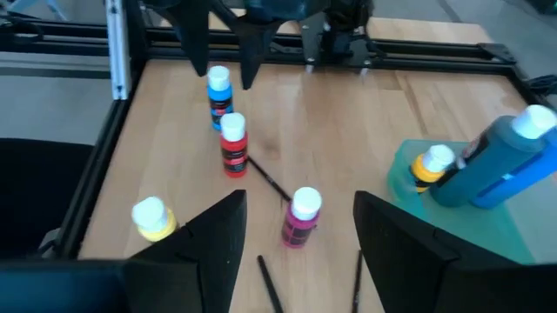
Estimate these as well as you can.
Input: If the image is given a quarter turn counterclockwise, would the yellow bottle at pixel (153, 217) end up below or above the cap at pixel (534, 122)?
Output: below
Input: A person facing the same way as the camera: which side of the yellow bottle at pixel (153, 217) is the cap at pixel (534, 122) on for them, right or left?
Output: right
